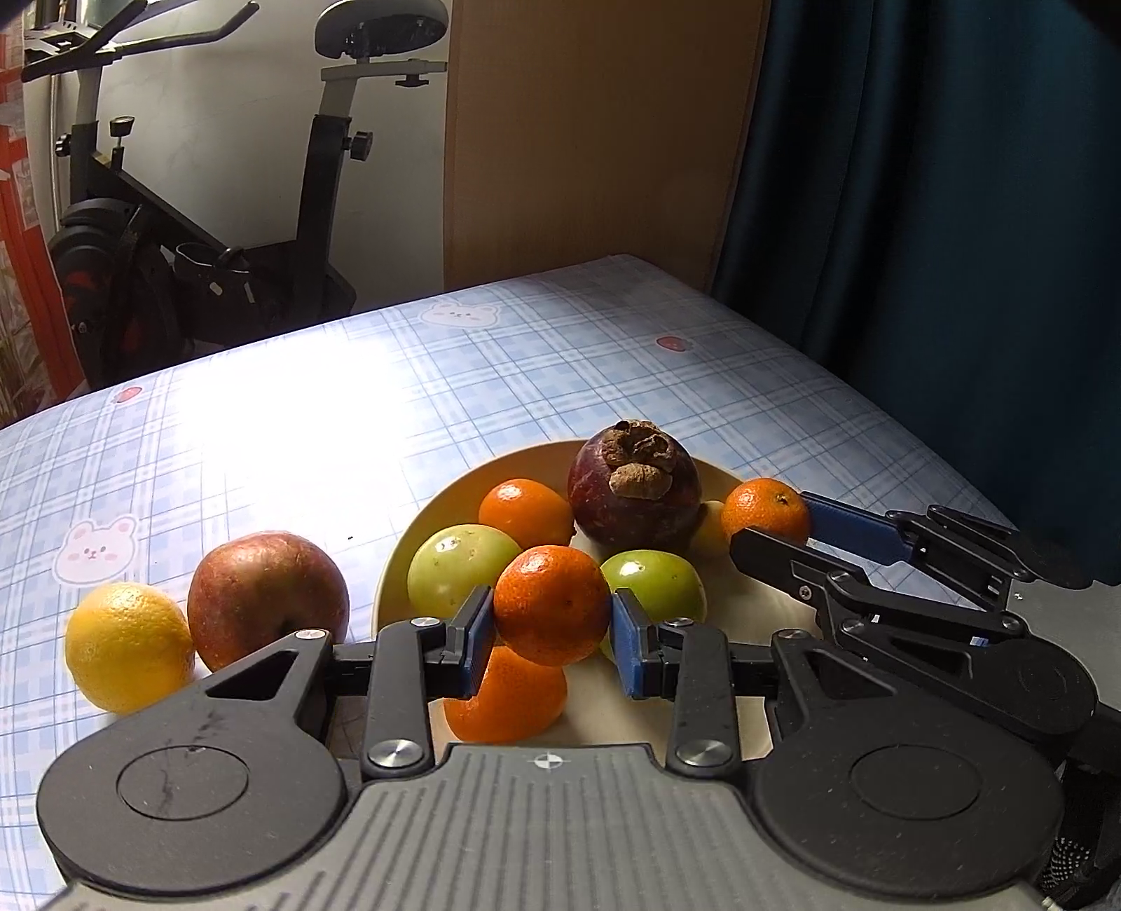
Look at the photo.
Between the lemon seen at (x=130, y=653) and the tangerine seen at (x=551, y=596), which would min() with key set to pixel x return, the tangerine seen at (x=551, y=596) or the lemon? The lemon
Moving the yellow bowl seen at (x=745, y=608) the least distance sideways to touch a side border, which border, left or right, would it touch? Right
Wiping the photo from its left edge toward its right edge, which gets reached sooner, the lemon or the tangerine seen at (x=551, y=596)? The lemon
